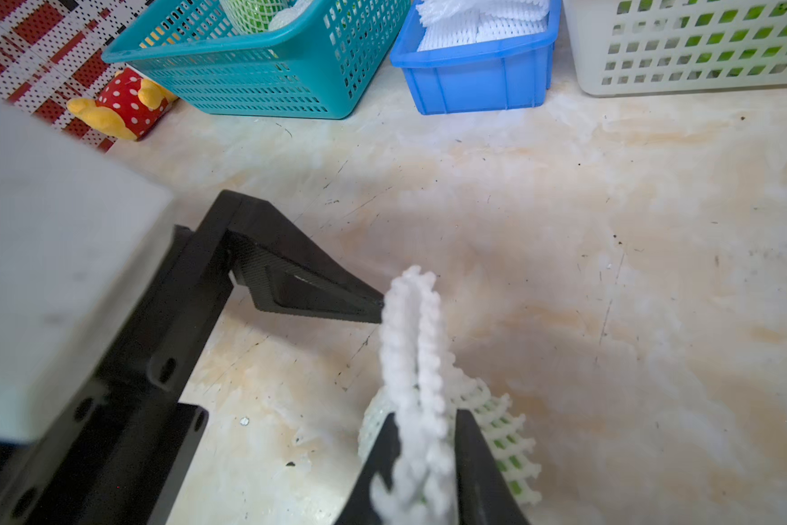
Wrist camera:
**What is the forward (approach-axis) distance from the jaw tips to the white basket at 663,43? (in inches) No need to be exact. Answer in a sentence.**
The remaining forward travel before the fingers are even with the white basket at 663,43 is 7 inches.

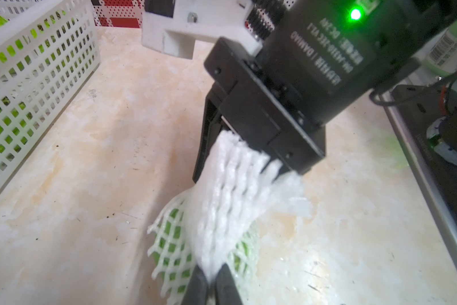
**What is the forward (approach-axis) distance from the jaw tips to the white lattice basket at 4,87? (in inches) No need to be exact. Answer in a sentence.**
The remaining forward travel before the fingers are even with the white lattice basket at 4,87 is 5 inches.

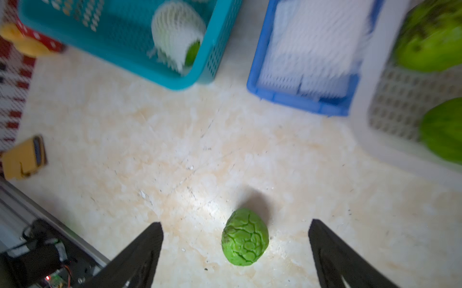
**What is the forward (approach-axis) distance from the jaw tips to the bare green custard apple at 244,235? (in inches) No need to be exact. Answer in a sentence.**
The remaining forward travel before the fingers are even with the bare green custard apple at 244,235 is 3 inches.

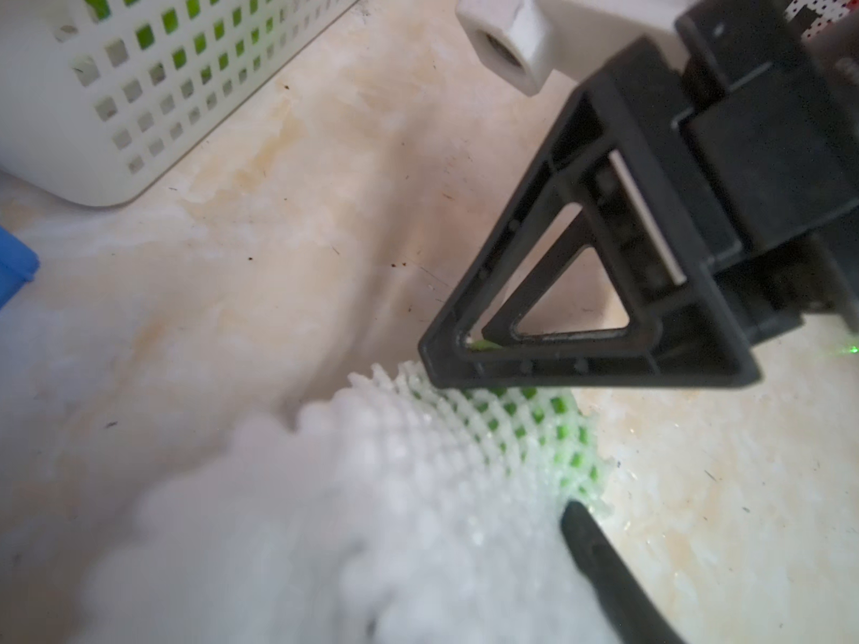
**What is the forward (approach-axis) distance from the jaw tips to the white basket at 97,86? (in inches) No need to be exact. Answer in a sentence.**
The remaining forward travel before the fingers are even with the white basket at 97,86 is 3 inches.

